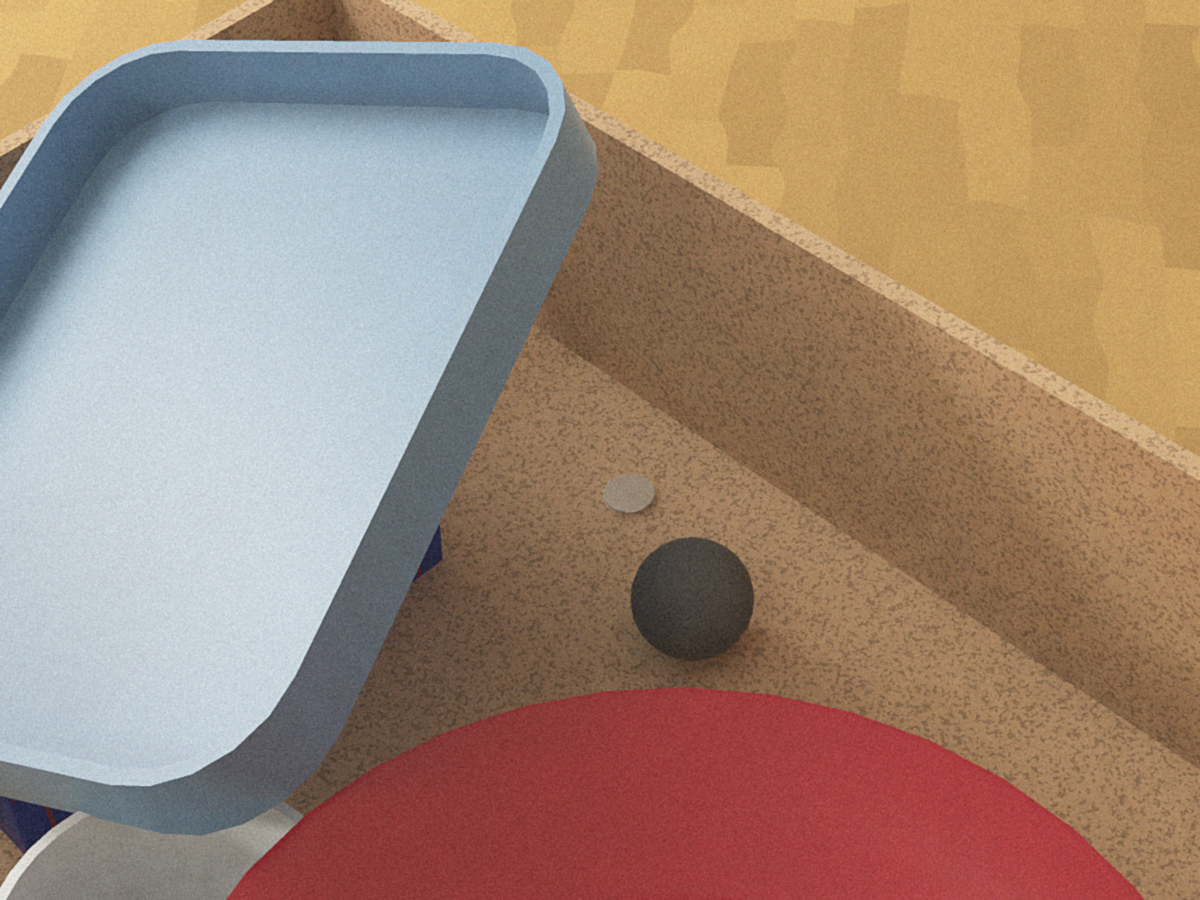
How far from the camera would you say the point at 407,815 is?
579 mm

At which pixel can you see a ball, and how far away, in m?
[692,599], 0.709 m

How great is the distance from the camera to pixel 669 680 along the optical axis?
73.1cm

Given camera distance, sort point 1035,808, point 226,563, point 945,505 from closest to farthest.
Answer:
1. point 1035,808
2. point 226,563
3. point 945,505

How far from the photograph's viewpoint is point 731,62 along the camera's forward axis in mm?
965

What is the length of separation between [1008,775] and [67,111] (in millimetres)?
368

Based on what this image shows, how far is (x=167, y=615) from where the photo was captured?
0.619 meters

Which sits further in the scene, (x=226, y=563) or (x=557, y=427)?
(x=557, y=427)

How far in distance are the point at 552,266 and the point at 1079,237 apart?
303 millimetres

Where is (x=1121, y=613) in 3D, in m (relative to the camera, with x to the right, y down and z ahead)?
(0.156, 0.049, 0.679)

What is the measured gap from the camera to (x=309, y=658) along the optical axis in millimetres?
562

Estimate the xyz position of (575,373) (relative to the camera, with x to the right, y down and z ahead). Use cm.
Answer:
(-0.9, -2.8, 83.4)

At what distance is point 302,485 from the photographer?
2.066 ft

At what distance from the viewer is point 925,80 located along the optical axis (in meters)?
0.947

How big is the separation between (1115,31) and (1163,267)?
0.496ft

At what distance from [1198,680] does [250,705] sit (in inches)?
11.00

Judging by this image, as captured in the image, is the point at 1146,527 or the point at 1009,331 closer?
the point at 1146,527

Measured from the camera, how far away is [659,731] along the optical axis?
599 millimetres
